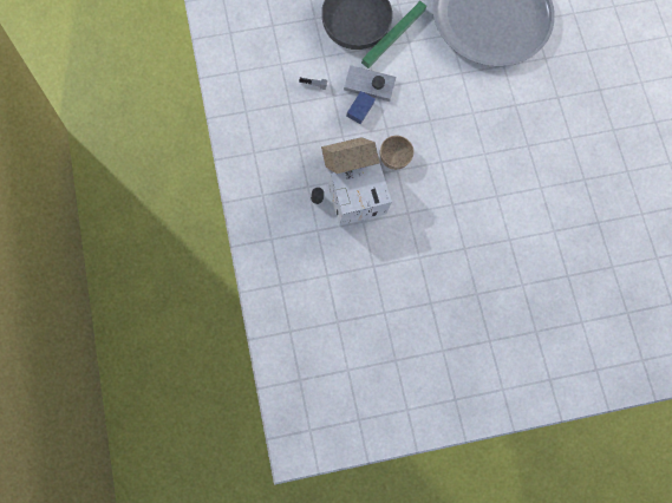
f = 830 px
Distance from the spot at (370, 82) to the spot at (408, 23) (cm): 9.5 centimeters
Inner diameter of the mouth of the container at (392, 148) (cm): 3.9 centimeters
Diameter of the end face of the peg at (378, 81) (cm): 1.6 centimeters
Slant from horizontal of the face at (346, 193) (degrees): 0 deg
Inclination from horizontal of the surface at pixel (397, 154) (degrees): 0 deg
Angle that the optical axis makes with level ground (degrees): 76 deg
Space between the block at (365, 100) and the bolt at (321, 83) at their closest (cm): 3.9 centimeters
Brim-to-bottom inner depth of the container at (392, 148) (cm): 1.3 centimeters
